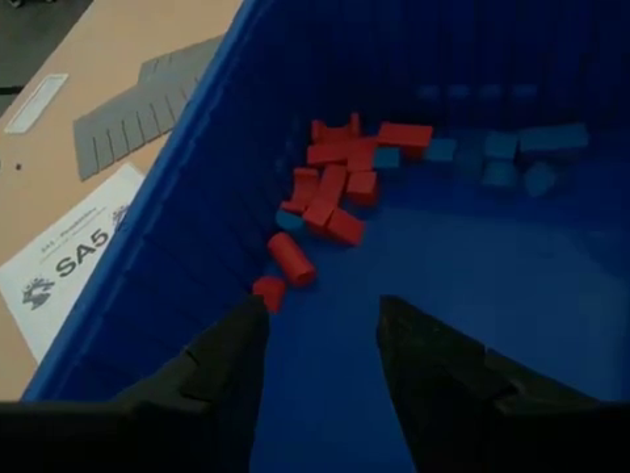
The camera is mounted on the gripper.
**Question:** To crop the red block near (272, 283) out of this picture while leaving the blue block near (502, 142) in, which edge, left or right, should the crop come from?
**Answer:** Left

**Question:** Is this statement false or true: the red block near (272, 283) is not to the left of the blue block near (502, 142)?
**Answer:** False

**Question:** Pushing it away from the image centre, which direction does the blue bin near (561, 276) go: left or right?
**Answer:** Right

